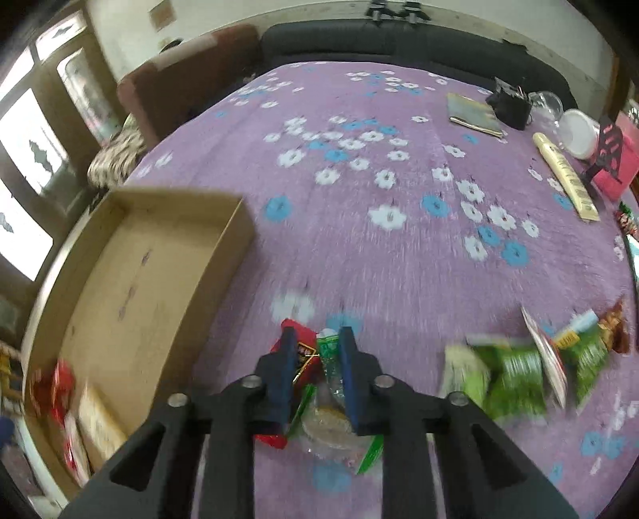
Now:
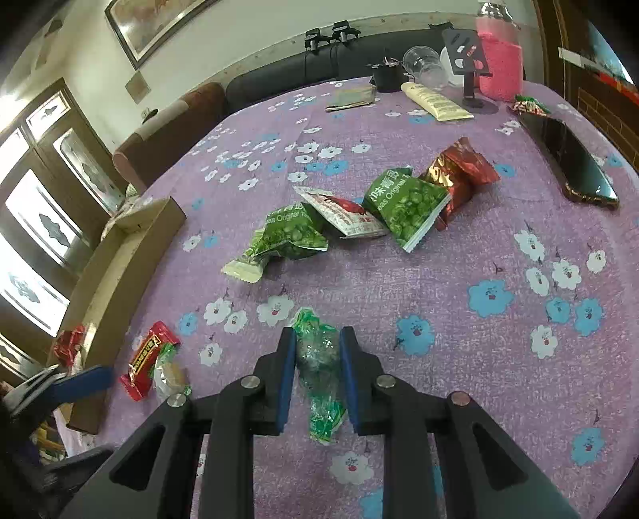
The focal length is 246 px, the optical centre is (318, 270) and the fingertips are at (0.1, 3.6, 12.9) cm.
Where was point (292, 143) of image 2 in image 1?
[442, 167]
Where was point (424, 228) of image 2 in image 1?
[589, 393]
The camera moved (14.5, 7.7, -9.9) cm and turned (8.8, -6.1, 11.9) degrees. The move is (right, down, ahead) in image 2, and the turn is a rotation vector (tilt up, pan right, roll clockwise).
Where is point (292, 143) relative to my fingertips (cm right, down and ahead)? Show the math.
In image 1: (442, 167)
Lens distortion: too large to triangulate
Estimated depth ≈ 29.7 cm
Right of the camera ≈ -3.5 cm
Down from the camera ≈ -16.9 cm
From the fingertips = (right, down, depth) - fingertips = (-3.5, -16.9, 29.7) - (0.1, 3.6, 12.9) = (-3.6, -20.5, 16.8) cm
Is that point where the fingertips would close? no
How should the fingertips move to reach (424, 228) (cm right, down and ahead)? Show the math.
In image 1: (589, 393)
Lens distortion: too large to triangulate
Estimated depth ≈ 13.7 cm
Right of the camera ≈ 6.4 cm
Down from the camera ≈ -2.5 cm
From the fingertips = (right, down, depth) - fingertips = (6.4, -2.5, 13.7) - (0.1, 3.6, 12.9) = (6.3, -6.1, 0.8) cm
Is that point where the fingertips would close? no
